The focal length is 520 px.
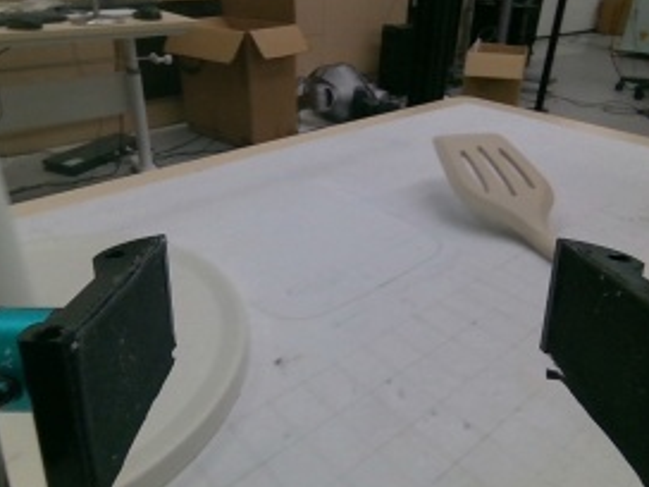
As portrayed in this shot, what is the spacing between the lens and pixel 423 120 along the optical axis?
0.607 meters

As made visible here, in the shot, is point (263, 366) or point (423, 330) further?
point (423, 330)

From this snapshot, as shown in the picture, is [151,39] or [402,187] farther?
[151,39]

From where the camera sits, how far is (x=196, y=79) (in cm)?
241.6

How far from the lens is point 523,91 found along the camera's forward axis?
125.17 inches

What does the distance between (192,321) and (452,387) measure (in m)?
0.130

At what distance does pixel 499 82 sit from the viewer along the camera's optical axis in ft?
8.702

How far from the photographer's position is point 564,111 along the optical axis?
3.053 m

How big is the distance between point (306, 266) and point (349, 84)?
2.367 m

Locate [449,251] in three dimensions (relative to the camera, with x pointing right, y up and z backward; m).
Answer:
(0.082, -0.005, -0.346)

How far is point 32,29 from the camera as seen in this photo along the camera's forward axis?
1.327 meters

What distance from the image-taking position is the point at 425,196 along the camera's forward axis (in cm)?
42.1

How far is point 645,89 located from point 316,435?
3.944m

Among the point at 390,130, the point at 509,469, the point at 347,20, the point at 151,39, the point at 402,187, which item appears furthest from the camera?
the point at 347,20

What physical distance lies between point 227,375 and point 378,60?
11.296ft

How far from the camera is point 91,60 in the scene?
2129 millimetres

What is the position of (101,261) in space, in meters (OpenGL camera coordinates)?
(-0.040, -0.003, -0.091)

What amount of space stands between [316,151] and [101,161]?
1897 millimetres

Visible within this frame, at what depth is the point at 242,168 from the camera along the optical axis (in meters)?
0.468

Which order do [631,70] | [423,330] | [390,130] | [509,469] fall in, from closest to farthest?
1. [509,469]
2. [423,330]
3. [390,130]
4. [631,70]

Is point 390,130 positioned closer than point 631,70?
Yes

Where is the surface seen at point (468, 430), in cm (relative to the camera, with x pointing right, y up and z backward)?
(6.0, -7.8, -21.7)

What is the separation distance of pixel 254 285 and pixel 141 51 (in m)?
2.138
